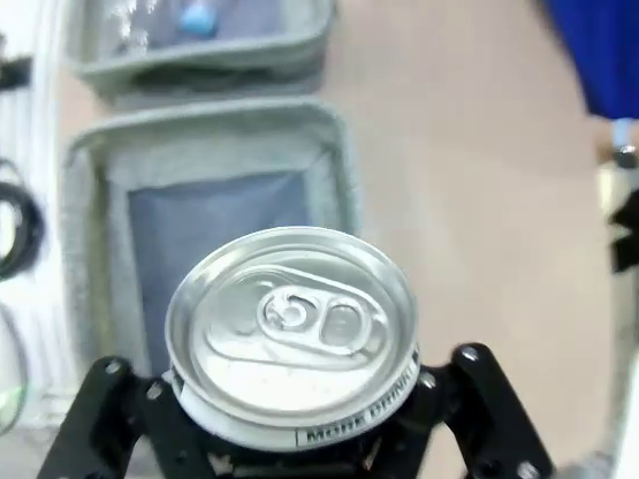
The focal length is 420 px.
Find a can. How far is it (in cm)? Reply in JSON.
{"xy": [293, 325], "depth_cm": 10.1}
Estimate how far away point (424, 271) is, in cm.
37.1
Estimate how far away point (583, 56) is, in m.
0.379
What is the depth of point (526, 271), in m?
0.373
